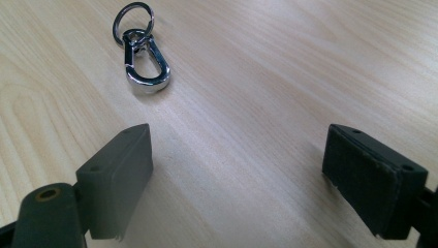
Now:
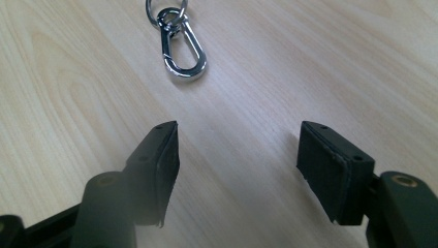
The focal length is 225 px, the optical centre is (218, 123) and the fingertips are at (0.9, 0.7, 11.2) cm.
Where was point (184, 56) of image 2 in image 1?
[148, 70]
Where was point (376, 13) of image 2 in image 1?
[324, 39]
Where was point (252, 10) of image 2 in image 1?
[216, 35]
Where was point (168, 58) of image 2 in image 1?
[130, 67]
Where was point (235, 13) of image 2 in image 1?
[199, 37]
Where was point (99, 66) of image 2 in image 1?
[54, 80]
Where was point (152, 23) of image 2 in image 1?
[117, 42]
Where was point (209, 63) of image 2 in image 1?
[173, 77]
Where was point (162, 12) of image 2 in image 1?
[128, 32]
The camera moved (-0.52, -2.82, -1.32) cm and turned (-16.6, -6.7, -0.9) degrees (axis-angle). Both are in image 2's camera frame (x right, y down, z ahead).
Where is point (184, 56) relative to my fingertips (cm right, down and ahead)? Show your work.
Match in image 1: (148, 70)
Lens distortion: small
Without the rotation = (148, 70) rotated by (16.6, 6.7, 0.9) degrees = (171, -4)
Disparity in y = -4 - 56 = -60 px
Pixels from centre = -4 - 123 = -127 px
Depth = (focal length * move down - pixels from centre * move ahead) / disparity = (225 * (-2.82) - (-127) * (-1.32)) / (-60) = (-634.5 - 167.64) / (-60) = -802.14 / (-60) = 13.4 cm
Right of the camera = (x - centre x) * depth / focal length = (184 - 218) * 13.4 / 225 = -2.0 cm
Down from the camera = (y - centre y) * depth / focal length = (56 - 123) * 13.4 / 225 = -4.0 cm
Offset = (right, down, depth) - fingertips = (-2.0, -4.0, 13.4) - (0.9, 0.7, 11.2) = (-2.9, -4.7, 2.2) cm
Between the fingers? no
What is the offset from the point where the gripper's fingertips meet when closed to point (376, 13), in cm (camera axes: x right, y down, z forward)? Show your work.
Match in image 1: (324, 39)
Lens distortion: small
Without the rotation = (324, 39) rotated by (16.6, 6.7, 0.9) degrees = (384, -55)
Disparity in y = -55 - 13 = -68 px
Pixels from centre = -55 - 123 = -178 px
Depth = (focal length * move down - pixels from centre * move ahead) / disparity = (225 * (-2.82) - (-178) * (-1.32)) / (-68) = (-634.5 - 234.96) / (-68) = -869.46 / (-68) = 12.8 cm
Right of the camera = (x - centre x) * depth / focal length = (376 - 218) * 12.8 / 225 = 9.0 cm
Down from the camera = (y - centre y) * depth / focal length = (13 - 123) * 12.8 / 225 = -6.3 cm
Offset = (right, down, depth) - fingertips = (9.0, -6.3, 12.8) - (0.9, 0.7, 11.2) = (8.1, -7.0, 1.6) cm
Between the fingers? no
